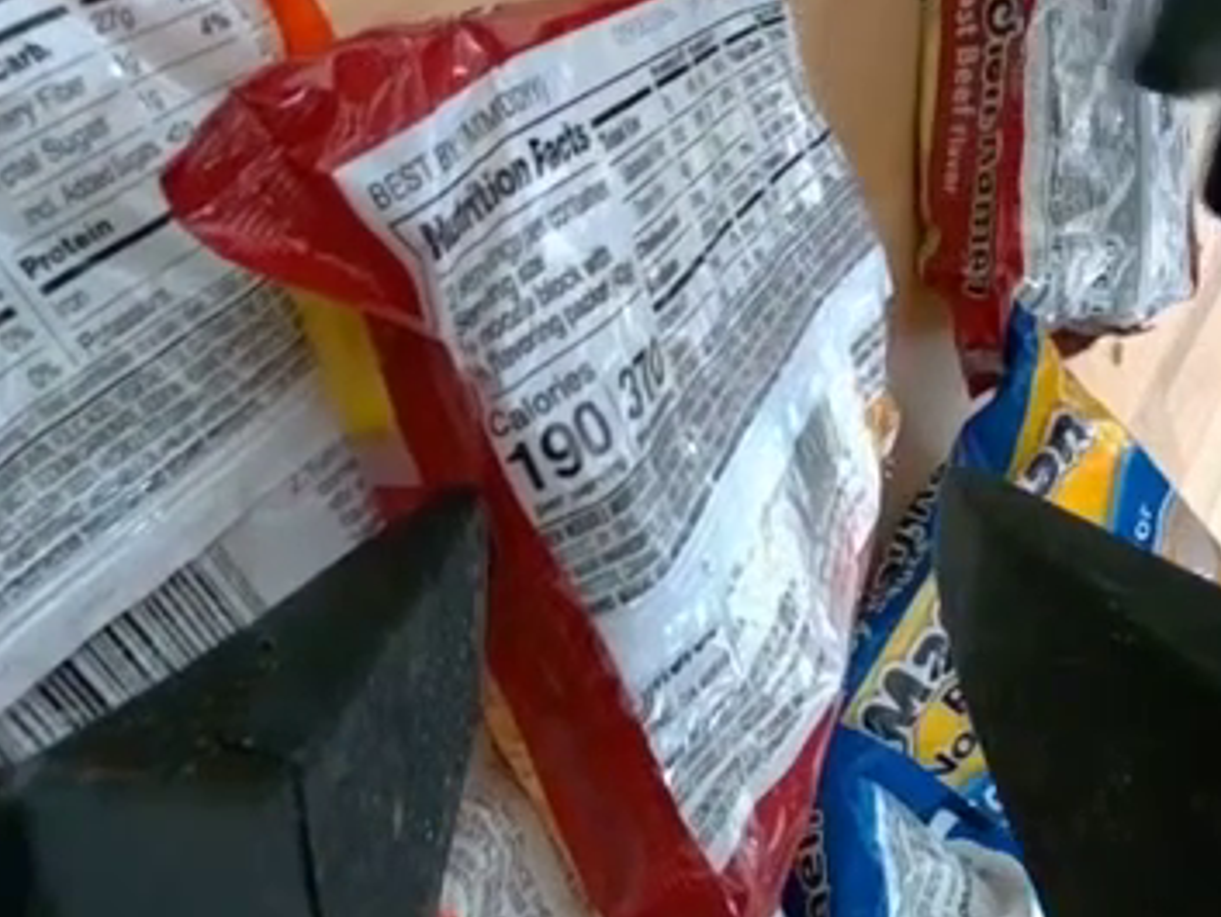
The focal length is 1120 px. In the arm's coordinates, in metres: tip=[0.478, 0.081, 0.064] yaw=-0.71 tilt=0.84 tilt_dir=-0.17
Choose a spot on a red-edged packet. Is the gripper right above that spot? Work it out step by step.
Red-edged packet: pixel (634, 392)
Where the gripper would land: (584, 536)
Error right in the image ≈ 0.010 m
Error up in the image ≈ 0.015 m
Image right, in the arm's axes = (cos(yaw), sin(yaw)) = (cos(-0.71), sin(-0.71)) = (0.758, -0.652)
Image up, in the arm's axes = (-sin(yaw), cos(yaw)) = (0.652, 0.758)
Move = error right · image right + error up · image up = 0.010 · (0.758, -0.652) + 0.015 · (0.652, 0.758) = (0.017, 0.005) m
New position = tip + move = (0.478, 0.081) + (0.017, 0.005) = (0.495, 0.086) m
Distance to move = √(0.017² + 0.005²) = 0.018 m
Lined up (within 0.02 m)? 0.018 < 0.02, so yes
